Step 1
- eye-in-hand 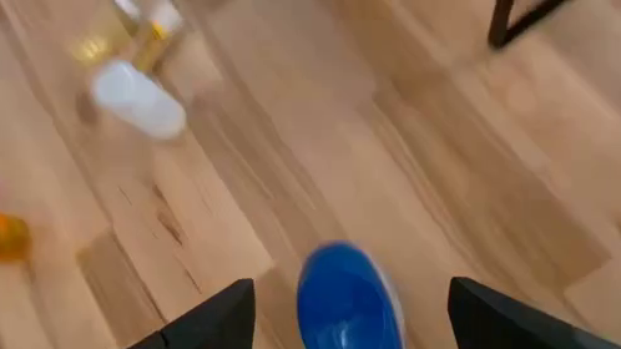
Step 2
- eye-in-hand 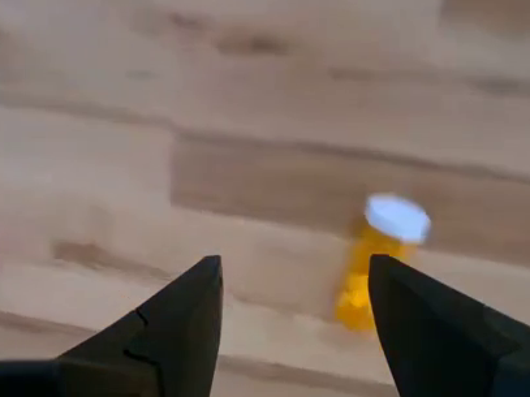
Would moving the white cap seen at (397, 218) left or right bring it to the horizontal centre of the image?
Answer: left
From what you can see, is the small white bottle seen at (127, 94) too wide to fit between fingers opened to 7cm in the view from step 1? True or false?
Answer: false
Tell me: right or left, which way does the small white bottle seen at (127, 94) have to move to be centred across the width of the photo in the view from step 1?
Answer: right
